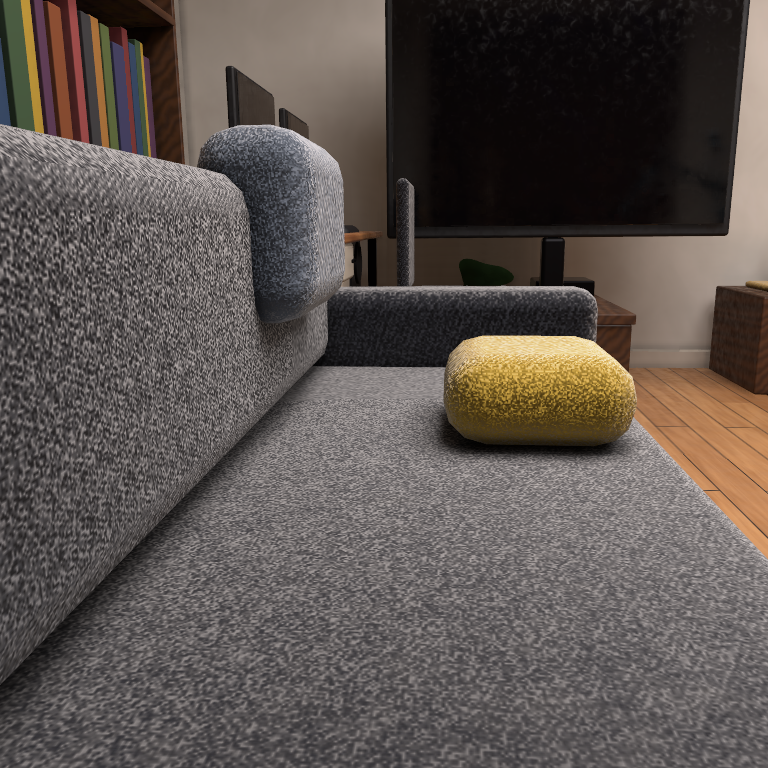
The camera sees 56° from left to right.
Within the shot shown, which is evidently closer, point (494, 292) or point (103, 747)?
point (103, 747)

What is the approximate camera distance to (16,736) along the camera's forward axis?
580 mm

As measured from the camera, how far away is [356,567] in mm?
859

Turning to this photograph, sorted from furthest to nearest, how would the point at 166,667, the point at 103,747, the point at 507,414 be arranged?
the point at 507,414, the point at 166,667, the point at 103,747

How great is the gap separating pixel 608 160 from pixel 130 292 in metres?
2.64

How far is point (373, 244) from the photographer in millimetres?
3591

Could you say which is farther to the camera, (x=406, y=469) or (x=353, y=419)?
(x=353, y=419)

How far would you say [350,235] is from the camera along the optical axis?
2.49 meters

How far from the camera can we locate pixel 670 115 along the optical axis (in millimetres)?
2917

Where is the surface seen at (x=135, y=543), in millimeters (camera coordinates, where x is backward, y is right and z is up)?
(-828, -288, -185)

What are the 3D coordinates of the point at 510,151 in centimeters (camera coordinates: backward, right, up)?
(-300.3, 53.2, 97.7)

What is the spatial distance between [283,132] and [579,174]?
205.5 cm

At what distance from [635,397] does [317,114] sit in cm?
309.5

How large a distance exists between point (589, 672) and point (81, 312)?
583 mm

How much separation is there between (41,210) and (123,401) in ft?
0.76

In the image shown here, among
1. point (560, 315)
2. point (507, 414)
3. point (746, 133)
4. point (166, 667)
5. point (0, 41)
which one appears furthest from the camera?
point (746, 133)

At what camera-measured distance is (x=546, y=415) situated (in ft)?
4.06

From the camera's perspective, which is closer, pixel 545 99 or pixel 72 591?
pixel 72 591

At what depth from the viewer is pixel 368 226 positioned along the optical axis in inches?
156.07

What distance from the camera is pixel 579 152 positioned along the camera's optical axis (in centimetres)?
297.9

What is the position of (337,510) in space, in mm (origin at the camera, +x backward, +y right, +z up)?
(-1032, -67, -183)

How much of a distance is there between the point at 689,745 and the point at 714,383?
10.779 ft

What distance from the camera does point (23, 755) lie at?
559 mm
